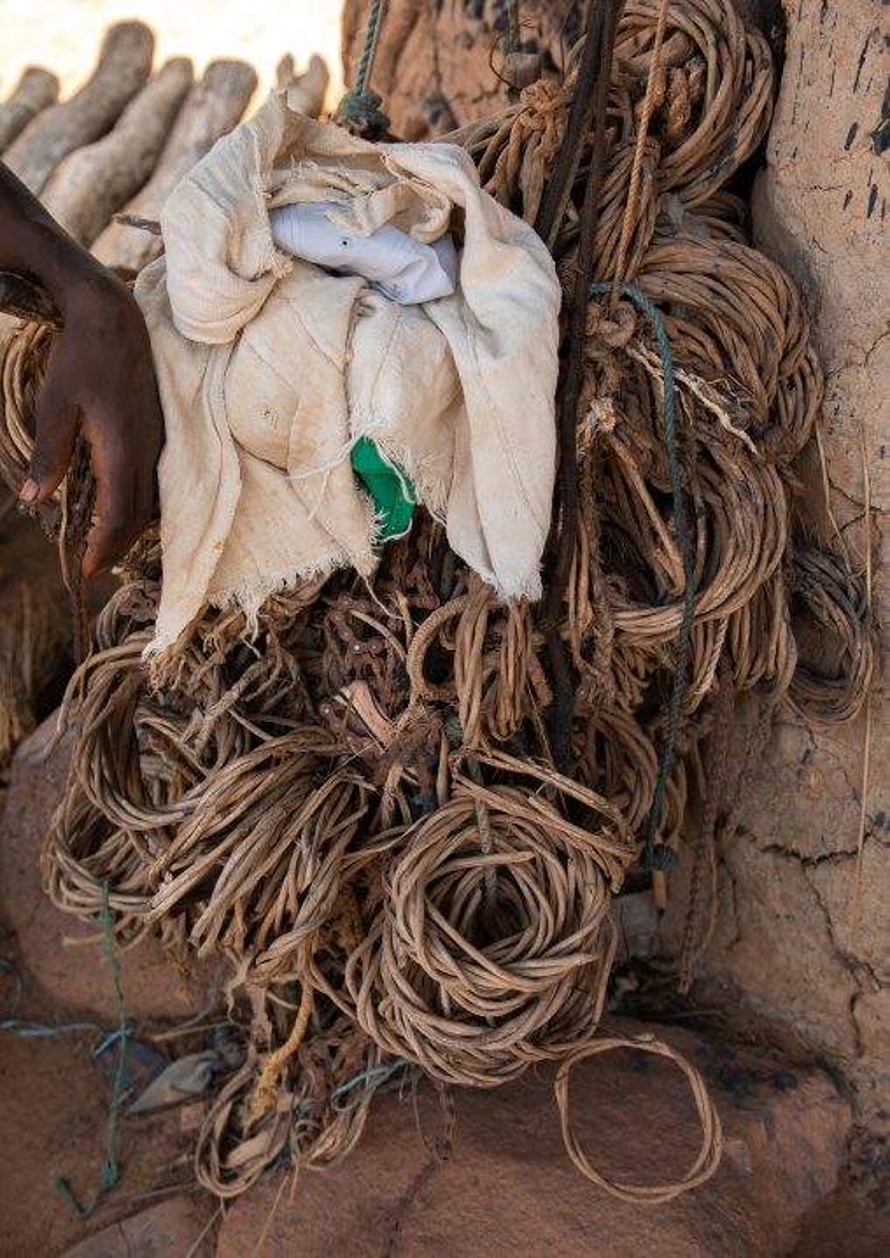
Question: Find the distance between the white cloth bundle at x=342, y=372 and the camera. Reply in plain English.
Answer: From the viewpoint of this photo, the white cloth bundle at x=342, y=372 is 56.6 cm away.

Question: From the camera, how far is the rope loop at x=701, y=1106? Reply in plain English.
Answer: The rope loop at x=701, y=1106 has a depth from the camera of 65.4 cm.

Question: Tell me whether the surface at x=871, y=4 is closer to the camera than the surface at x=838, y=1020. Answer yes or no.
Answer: yes

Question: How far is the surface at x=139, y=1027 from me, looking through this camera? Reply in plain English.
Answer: The z-distance from the camera to the surface at x=139, y=1027 is 95.8 cm.

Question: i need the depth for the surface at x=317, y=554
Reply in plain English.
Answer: In this image, the depth of the surface at x=317, y=554 is roughly 61.0 cm.

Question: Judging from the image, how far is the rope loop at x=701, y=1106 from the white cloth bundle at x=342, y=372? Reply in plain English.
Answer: The vector from the rope loop at x=701, y=1106 to the white cloth bundle at x=342, y=372 has a length of 49.4 cm.

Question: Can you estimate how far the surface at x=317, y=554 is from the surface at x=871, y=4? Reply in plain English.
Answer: The straight-line distance between the surface at x=871, y=4 and the surface at x=317, y=554 is 45.2 cm.

